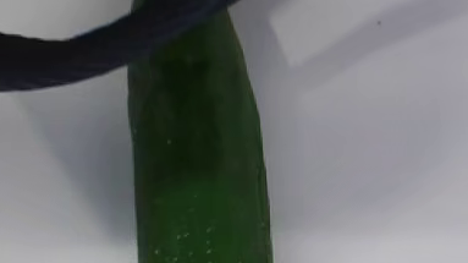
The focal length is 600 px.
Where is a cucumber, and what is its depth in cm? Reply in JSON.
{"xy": [201, 185], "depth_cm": 19.8}
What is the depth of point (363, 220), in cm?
24.4
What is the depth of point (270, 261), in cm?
21.0
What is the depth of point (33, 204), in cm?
23.3
